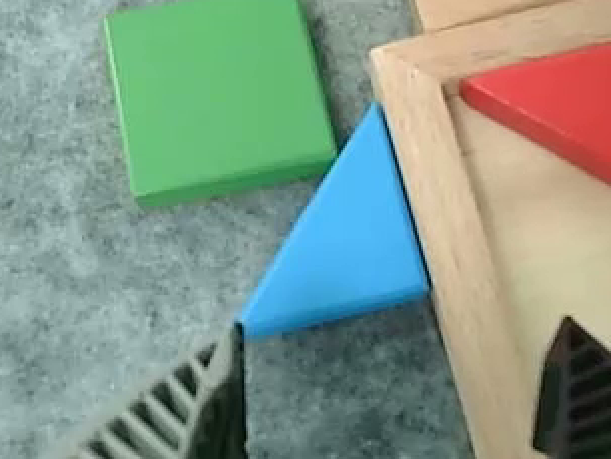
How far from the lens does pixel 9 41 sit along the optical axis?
0.490ft

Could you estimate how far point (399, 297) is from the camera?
0.430 feet

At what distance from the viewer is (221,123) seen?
0.459 feet

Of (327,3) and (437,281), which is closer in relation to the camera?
(437,281)

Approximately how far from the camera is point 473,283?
0.133 metres

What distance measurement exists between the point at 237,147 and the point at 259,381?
3.6cm

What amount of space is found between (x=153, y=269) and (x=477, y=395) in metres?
0.052

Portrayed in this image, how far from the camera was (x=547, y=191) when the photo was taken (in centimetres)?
14.1

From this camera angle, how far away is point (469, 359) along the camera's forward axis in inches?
5.14

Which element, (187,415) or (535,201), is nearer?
(187,415)

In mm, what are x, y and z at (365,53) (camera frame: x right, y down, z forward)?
(10, -29, 151)

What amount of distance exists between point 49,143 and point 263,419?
0.180 ft

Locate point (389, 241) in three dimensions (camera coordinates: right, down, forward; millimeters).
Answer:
(12, 2, 132)

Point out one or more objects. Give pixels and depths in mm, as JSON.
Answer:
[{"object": "green square", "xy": [211, 89], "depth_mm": 141}]

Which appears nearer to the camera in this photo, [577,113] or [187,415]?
[187,415]

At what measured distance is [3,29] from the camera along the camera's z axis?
0.492ft

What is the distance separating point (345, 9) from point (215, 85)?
0.028 m

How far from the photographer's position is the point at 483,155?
5.62 inches
